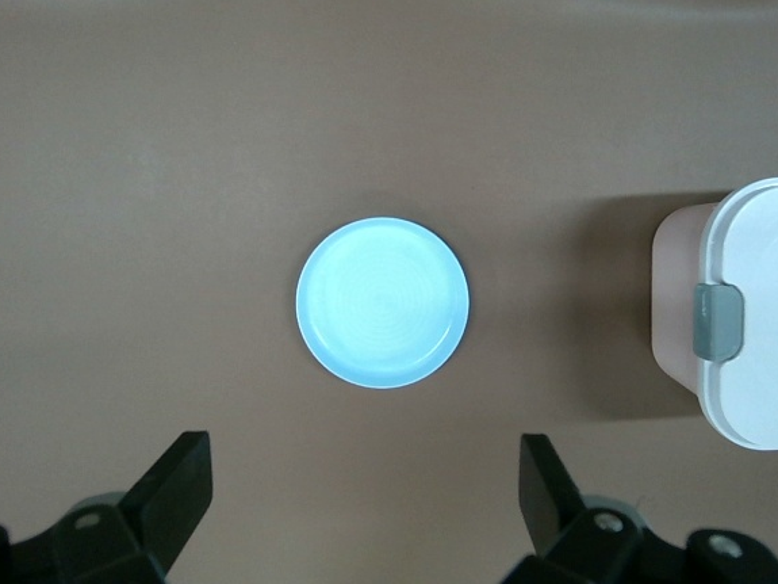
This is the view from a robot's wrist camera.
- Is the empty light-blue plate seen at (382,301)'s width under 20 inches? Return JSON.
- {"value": true}
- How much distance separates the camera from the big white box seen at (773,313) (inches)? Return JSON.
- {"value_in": 17.3}
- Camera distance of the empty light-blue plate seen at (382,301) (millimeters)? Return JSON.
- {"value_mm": 577}
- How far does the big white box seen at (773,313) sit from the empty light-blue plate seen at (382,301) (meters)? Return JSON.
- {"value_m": 0.362}
